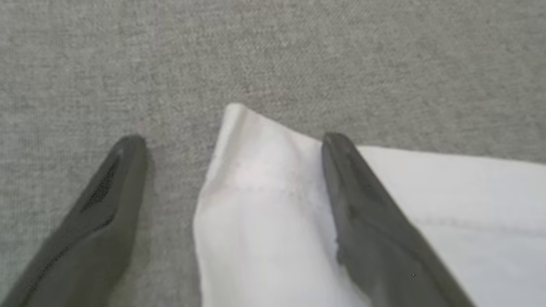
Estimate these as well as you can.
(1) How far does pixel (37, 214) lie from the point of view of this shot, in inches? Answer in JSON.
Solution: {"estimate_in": 3.5}
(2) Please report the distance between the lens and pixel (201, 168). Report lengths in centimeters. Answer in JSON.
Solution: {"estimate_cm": 10.3}
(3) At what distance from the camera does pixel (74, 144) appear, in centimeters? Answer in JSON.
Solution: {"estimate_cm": 9.9}
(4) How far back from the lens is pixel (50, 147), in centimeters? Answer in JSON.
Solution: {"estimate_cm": 9.7}
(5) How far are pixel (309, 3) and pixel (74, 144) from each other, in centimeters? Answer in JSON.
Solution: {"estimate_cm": 7.8}
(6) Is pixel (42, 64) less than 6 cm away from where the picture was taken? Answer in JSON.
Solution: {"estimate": false}
